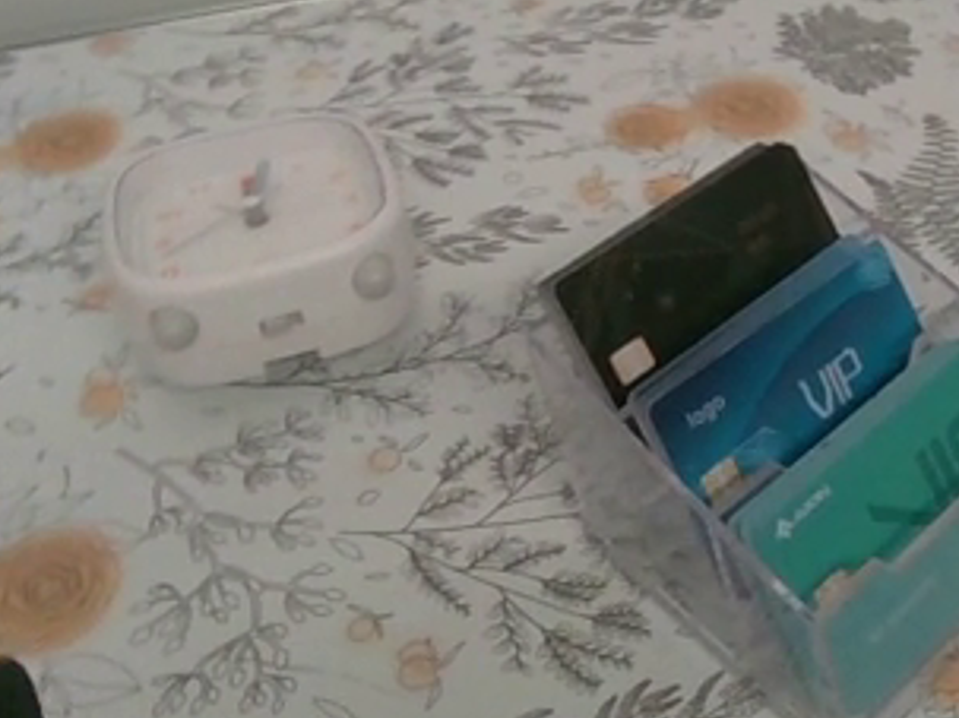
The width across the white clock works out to 3.3 inches.
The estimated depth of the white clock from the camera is 15.1 inches.
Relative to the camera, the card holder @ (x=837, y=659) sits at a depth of 11.2 inches.
